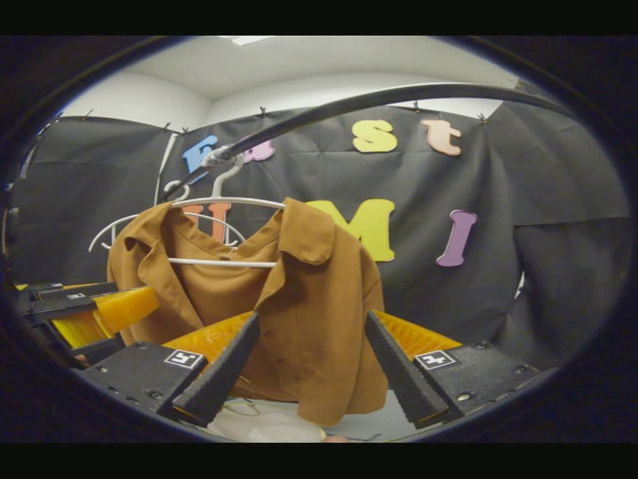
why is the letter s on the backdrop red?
the letter s isn't red, it's yellow.
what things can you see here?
brown shirt, white hangers, colorful letters, black curtain, gripper jaws
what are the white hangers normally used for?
they're used for hanging up clothes.
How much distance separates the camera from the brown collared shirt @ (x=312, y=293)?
242 millimeters.
